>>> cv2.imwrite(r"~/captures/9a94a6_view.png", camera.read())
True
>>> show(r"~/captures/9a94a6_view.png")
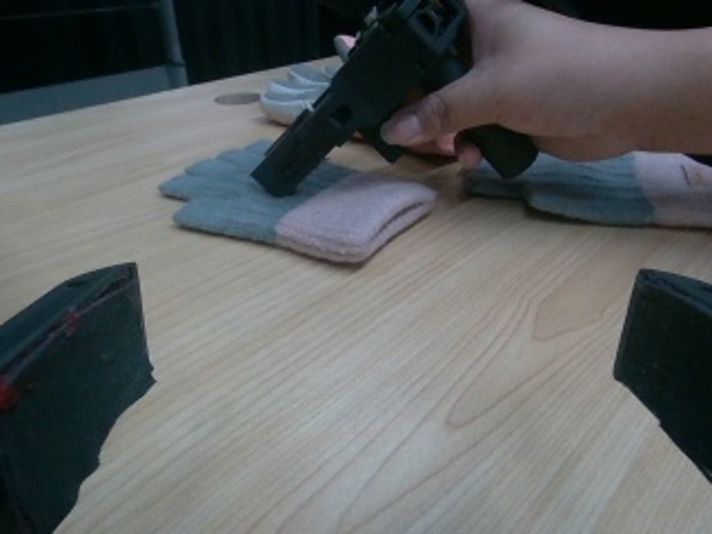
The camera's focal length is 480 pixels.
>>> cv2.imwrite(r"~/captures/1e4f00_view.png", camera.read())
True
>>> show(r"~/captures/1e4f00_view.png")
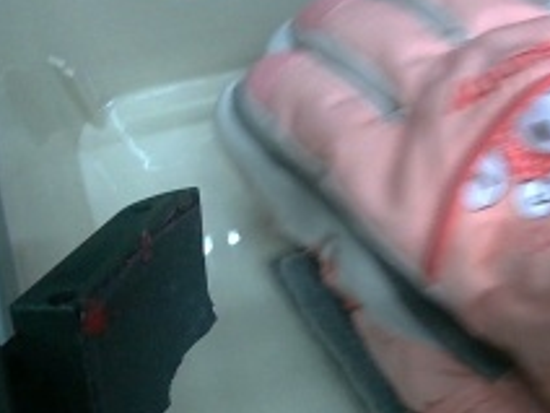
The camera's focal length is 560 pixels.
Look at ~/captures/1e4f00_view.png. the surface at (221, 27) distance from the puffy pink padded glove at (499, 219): 15.0 centimeters
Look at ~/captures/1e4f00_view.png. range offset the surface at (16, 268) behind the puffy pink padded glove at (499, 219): 2.4 centimeters
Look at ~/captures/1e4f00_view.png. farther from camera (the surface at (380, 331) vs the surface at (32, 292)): the surface at (380, 331)
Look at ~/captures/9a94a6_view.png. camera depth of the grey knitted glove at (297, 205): 26.7 centimeters
